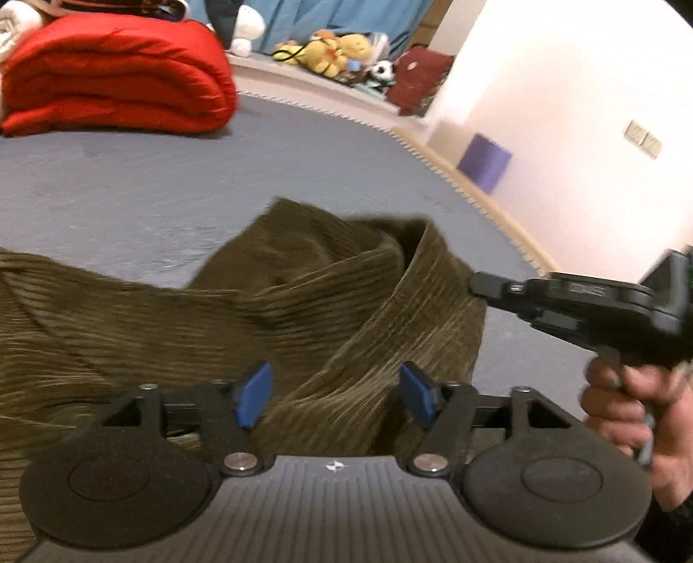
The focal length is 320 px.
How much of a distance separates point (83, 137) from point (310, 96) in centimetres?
100.6

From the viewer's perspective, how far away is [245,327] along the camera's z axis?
249mm

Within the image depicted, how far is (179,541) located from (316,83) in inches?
58.02

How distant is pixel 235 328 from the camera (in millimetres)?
246

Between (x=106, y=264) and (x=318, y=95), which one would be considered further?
(x=318, y=95)

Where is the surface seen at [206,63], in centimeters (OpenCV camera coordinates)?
(-26.7, -47.1, 51.2)

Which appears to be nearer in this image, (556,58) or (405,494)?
(405,494)

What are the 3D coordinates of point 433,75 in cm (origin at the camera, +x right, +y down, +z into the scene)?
(45.3, -102.3, 124.6)

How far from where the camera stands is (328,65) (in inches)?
50.14

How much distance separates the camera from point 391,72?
4.535 ft

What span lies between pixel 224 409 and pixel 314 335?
6.74 inches

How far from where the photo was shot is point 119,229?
32.8cm

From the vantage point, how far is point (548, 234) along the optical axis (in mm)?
1248

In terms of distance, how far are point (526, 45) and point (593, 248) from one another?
1.084 metres

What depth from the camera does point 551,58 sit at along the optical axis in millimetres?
1034

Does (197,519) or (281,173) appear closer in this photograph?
(197,519)

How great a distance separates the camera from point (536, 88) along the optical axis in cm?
114.2
